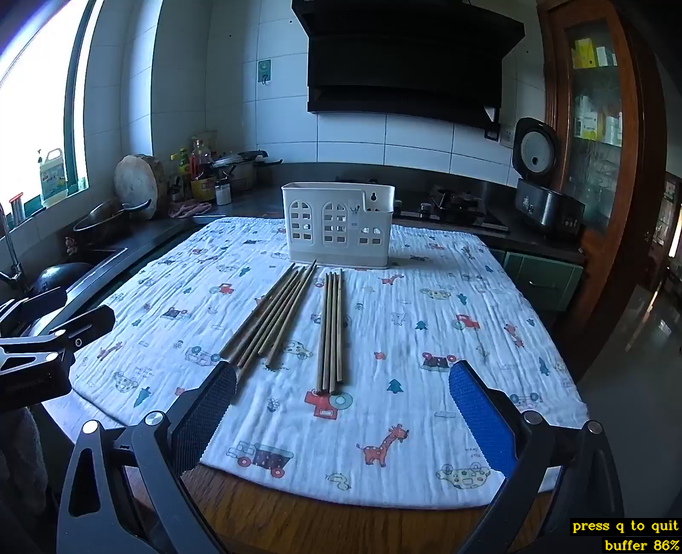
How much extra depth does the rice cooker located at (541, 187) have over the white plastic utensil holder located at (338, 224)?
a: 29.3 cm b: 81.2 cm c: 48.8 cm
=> a
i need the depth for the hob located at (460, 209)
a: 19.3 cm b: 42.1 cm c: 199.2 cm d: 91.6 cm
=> d
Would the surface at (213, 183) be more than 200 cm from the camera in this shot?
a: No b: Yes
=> a
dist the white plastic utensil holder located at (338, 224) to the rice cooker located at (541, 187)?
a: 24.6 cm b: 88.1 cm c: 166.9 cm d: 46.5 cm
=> b
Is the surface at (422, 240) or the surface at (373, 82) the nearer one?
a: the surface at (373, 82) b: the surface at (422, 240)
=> b
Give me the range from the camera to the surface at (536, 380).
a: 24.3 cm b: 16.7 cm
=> a
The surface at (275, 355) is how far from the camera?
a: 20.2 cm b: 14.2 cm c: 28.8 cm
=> c
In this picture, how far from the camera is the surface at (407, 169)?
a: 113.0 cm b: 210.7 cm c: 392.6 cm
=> a
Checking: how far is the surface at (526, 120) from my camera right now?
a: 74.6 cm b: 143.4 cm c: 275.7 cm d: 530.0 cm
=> a
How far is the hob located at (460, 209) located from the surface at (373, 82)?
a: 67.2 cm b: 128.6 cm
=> a
